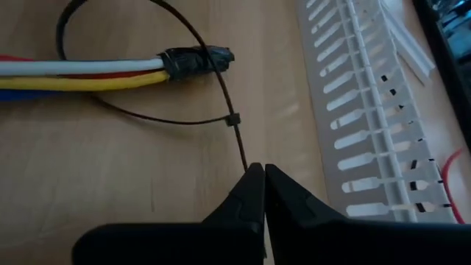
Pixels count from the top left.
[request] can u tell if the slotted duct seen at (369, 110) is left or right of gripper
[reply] Right.
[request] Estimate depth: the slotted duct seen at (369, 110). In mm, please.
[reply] About 157 millimetres.
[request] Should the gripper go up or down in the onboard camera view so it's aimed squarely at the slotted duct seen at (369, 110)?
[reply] Up.
